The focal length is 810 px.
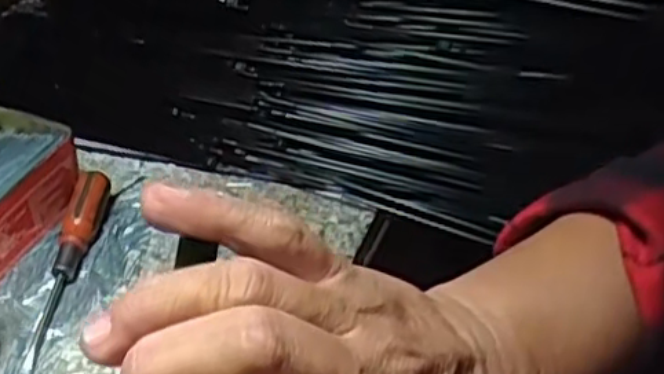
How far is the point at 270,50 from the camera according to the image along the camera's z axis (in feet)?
1.94

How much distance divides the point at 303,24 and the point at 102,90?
0.15m

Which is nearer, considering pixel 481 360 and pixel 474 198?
pixel 481 360

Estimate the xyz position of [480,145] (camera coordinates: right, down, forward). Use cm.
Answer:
(9.0, -2.6, 54.5)

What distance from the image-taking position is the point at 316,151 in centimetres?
54.2

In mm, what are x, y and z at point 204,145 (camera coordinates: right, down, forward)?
(-86, -29, 547)

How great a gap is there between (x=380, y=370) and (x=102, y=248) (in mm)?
311

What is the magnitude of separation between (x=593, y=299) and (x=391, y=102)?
296mm

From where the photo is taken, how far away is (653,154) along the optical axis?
1.148 feet

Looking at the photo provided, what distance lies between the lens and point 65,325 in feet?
1.40

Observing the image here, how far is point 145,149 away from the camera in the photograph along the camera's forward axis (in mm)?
555

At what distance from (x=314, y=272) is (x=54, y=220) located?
31.9cm

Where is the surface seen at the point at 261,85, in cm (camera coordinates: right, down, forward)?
(-5.1, -7.1, 57.8)

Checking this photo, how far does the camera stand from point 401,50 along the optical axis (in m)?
0.59

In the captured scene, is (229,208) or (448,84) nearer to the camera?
(229,208)

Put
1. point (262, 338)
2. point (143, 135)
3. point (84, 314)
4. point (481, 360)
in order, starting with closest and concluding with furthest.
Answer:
1. point (262, 338)
2. point (481, 360)
3. point (84, 314)
4. point (143, 135)

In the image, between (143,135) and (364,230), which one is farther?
(143,135)

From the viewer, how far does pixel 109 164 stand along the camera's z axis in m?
0.56

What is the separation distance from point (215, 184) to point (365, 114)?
111mm

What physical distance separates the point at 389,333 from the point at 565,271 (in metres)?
0.10

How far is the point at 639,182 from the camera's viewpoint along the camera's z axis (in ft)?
1.06

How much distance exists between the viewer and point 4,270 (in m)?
0.46

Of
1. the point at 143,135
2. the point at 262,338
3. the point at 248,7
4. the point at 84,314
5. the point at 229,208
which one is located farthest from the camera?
the point at 248,7
